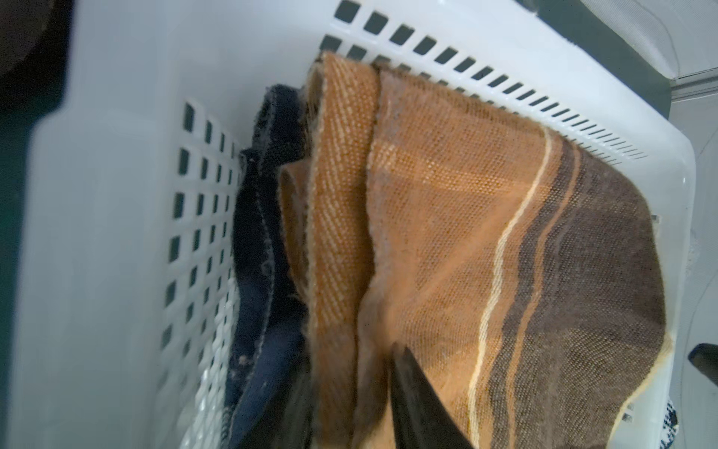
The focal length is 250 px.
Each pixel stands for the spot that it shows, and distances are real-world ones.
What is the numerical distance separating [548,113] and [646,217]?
10.9cm

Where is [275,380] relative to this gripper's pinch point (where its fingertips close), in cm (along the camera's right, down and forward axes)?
(-3.3, 1.0, 0.5)

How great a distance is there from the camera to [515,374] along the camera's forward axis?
14.7 cm

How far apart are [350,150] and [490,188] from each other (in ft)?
0.23

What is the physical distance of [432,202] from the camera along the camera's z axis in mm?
100

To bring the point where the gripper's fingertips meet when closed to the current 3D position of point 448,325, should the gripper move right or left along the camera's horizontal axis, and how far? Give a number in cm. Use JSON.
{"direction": "right", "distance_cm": 4.4}

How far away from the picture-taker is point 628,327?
16.4cm

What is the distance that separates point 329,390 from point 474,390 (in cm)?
10.4

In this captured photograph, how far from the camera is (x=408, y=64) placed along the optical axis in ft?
0.33

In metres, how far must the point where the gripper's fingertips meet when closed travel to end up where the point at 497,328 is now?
0.09

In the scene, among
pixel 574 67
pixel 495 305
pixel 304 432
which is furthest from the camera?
pixel 495 305

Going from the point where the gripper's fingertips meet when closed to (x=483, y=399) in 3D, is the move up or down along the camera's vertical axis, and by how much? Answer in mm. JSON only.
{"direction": "down", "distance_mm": 45}

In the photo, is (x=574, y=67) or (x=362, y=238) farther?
(x=574, y=67)

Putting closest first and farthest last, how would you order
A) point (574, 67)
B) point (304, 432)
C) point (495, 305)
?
point (304, 432) < point (574, 67) < point (495, 305)

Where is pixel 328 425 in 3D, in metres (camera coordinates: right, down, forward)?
(-0.008, 0.057, 0.075)

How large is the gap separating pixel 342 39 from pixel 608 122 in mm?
155

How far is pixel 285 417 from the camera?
0.06 meters

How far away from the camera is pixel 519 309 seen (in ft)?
0.46

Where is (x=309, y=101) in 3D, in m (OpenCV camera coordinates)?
(-0.015, -0.036, 0.082)

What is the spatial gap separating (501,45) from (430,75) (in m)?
0.03

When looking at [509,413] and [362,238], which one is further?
[509,413]

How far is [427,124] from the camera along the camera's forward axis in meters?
0.09

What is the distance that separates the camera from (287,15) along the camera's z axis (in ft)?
0.26

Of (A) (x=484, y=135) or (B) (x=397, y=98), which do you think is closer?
(B) (x=397, y=98)

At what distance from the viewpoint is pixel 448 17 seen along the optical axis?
0.08 metres

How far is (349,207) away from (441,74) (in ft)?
0.23

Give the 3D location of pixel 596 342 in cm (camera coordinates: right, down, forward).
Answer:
(15.4, 7.3, 16.1)
